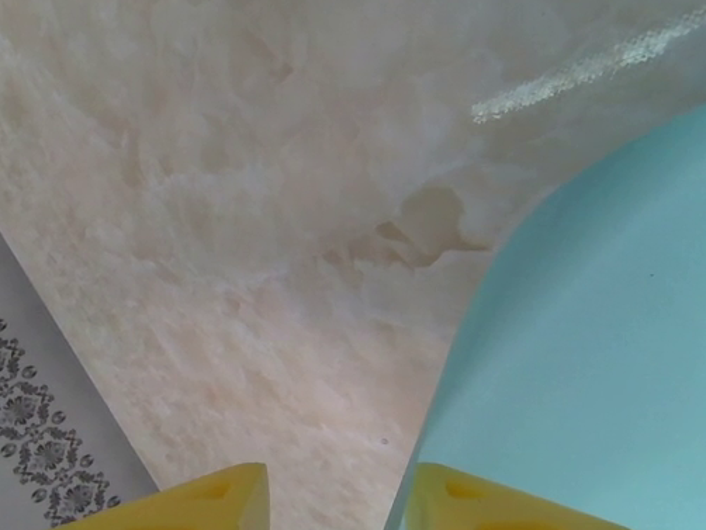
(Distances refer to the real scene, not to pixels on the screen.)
Prompt: How far are the point at x=339, y=385 and the point at x=466, y=477 from each other? Answer in a sentence.
Response: The vector from the point at x=339, y=385 to the point at x=466, y=477 has a length of 19.5 centimeters.

Prompt: Any idea how far the point at x=96, y=457 is from the point at x=629, y=141? Answer in a sentence.
Response: As the crow flies, the point at x=96, y=457 to the point at x=629, y=141 is 63.2 centimeters.

Prompt: distance between the point at x=90, y=113 and the point at x=341, y=83? Answer in a sentence.
Response: Measured in 3D, the distance from the point at x=90, y=113 to the point at x=341, y=83 is 18.9 centimeters.

Prompt: The point at x=466, y=477 or the point at x=629, y=141, which one's closer? Answer in a sentence.
Response: Of the point at x=629, y=141 and the point at x=466, y=477, the camera is closer to the point at x=466, y=477.

Prompt: Is the point at x=341, y=83 less than 30 centimeters from the camera?
Response: yes

Prompt: Given the point at x=96, y=457 and the point at x=71, y=97, return the one farther from the camera. Answer in a sentence.
Response: Of the point at x=96, y=457 and the point at x=71, y=97, the one with the larger depth is the point at x=96, y=457.

Prompt: What's the camera's distance to the point at x=339, y=385? Answer in a sentence.
Response: From the look of it, the point at x=339, y=385 is 27.4 centimeters from the camera.

Prompt: I want to know how far the point at x=90, y=113 is from the camera. Answer in a sentence.
Response: Seen from the camera, the point at x=90, y=113 lies at a depth of 30.8 centimeters.

